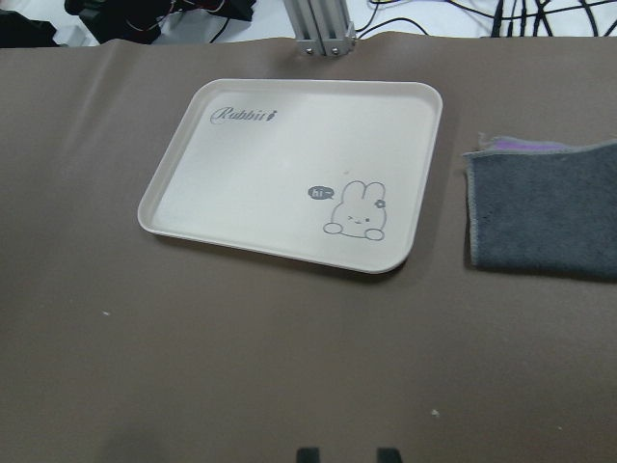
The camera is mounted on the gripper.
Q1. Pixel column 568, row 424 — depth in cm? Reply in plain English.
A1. Its depth is about 31.1 cm.

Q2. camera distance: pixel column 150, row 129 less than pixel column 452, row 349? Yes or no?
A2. No

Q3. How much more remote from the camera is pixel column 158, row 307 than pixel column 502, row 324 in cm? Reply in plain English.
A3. The gap is 9.7 cm.

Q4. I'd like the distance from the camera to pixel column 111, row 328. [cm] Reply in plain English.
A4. Close to 45.4 cm.

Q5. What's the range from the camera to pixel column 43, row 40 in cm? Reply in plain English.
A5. Around 87.8 cm.

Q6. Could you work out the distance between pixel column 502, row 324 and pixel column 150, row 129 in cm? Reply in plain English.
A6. About 47.2 cm apart.

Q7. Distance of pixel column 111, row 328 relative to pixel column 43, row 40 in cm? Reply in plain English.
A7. About 71.6 cm.

